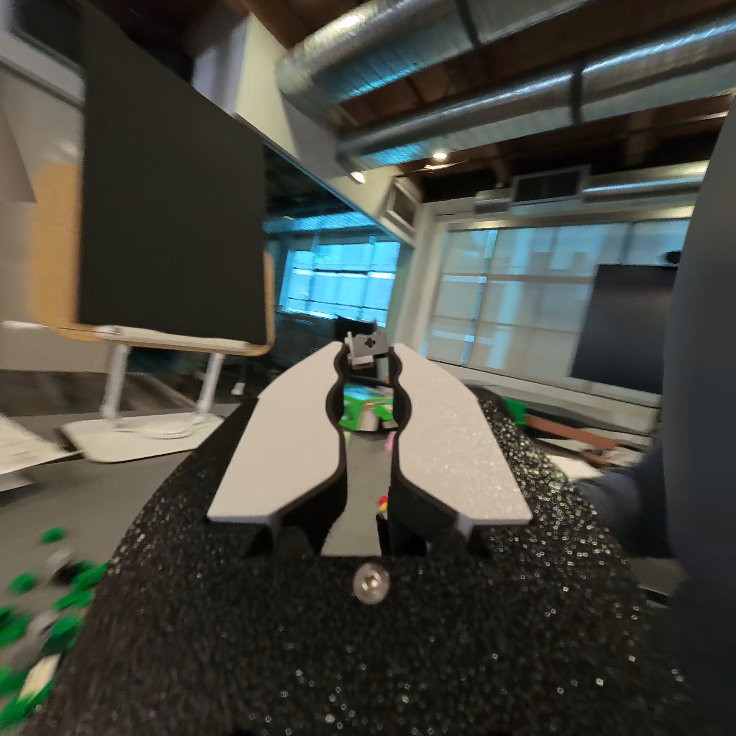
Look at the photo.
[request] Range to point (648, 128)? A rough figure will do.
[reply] about 9 feet
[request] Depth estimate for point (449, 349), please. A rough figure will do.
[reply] about 16 feet
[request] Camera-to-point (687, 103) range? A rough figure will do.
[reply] about 8 feet
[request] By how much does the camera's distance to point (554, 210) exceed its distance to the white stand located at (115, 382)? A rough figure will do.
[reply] about 9 feet
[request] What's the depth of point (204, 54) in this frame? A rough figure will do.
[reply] about 9 feet
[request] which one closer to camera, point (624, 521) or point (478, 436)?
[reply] point (478, 436)
